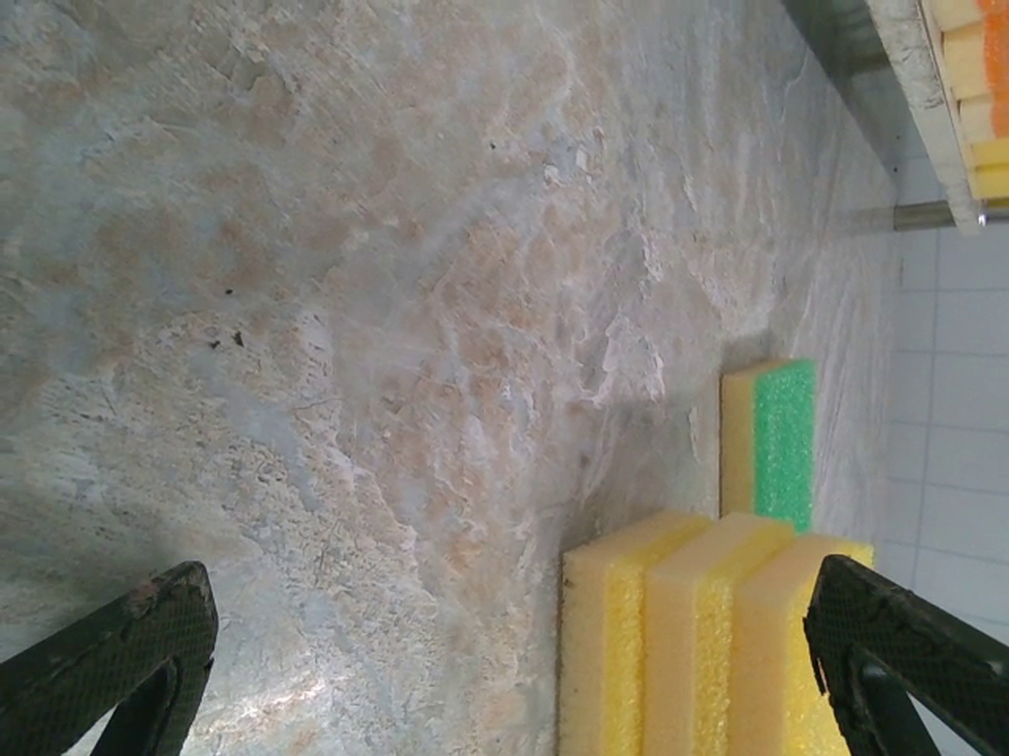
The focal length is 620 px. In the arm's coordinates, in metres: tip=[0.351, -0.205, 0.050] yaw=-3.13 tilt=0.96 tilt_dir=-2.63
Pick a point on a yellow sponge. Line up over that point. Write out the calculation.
Yellow sponge: at (604, 570)
Going straight down, the gripper lands at: (342, 538)
Error right in the image ≈ 0.074 m
Error up in the image ≈ -0.026 m
Image right, in the arm's axes = (cos(yaw), sin(yaw)) = (cos(-3.13), sin(-3.13)) = (-1.000, -0.012)
Image up, in the arm's axes = (-sin(yaw), cos(yaw)) = (0.012, -1.000)
Move = error right × image right + error up × image up = 0.074 × (-1.000, -0.012) + (-0.026) × (0.012, -1.000) = (-0.074, 0.025) m
New position = tip + move = (0.351, -0.205) + (-0.074, 0.025) = (0.277, -0.180) m
Distance to move = √((-0.074)² + 0.025²) = 0.078 m
Lined up already (within 0.02 m)? 0.078 ≥ 0.02, so no
